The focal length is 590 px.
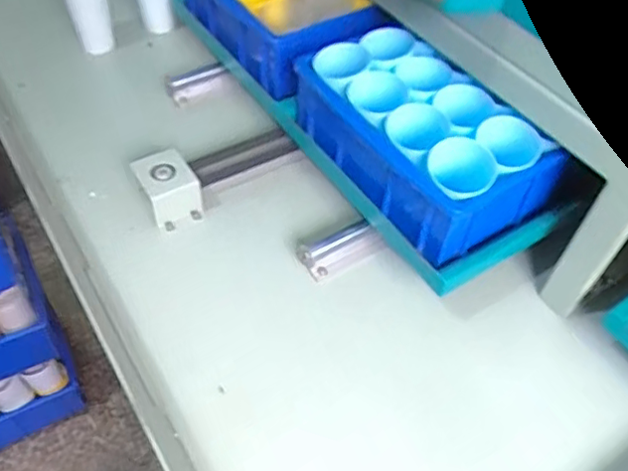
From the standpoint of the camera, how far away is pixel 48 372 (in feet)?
3.290

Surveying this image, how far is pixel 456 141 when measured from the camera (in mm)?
566

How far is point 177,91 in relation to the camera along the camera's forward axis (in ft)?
2.730

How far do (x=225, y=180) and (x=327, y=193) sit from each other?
12.9 centimetres

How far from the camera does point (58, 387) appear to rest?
3.442ft

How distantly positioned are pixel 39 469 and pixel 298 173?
2.460 ft

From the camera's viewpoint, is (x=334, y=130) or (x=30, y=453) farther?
(x=30, y=453)

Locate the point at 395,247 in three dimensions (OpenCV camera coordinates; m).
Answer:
(0.094, 0.014, 0.675)

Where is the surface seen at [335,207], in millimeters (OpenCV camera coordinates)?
(26, -35, 724)

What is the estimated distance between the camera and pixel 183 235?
2.305 feet

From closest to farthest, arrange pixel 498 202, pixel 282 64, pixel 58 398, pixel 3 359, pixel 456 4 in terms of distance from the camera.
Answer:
pixel 456 4, pixel 498 202, pixel 282 64, pixel 3 359, pixel 58 398

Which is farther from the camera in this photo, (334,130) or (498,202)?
(334,130)

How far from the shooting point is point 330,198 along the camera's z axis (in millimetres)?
731

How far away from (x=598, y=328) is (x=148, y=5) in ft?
2.609

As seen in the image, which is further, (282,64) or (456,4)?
(282,64)

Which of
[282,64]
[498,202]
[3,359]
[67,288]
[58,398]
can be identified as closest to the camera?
[498,202]

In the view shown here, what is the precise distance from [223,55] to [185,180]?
9.74 inches

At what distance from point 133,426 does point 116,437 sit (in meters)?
0.035

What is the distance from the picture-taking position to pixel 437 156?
560mm

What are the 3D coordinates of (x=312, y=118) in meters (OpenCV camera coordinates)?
(-0.002, -0.133, 0.674)

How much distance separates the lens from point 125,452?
1.088 metres

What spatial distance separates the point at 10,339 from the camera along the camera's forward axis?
91.1cm

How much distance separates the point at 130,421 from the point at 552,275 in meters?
0.821
